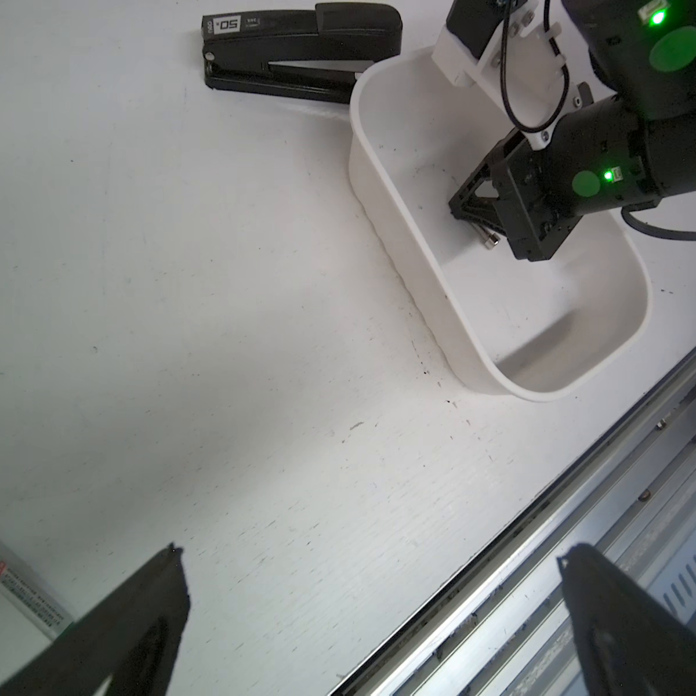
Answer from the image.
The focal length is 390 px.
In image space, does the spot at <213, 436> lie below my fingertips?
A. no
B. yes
A
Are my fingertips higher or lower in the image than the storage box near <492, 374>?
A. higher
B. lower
B
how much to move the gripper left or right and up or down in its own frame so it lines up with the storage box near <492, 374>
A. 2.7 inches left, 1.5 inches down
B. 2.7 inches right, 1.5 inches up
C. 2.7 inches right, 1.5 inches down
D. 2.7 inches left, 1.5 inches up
C
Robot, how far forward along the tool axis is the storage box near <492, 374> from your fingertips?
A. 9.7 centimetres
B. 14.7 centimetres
B
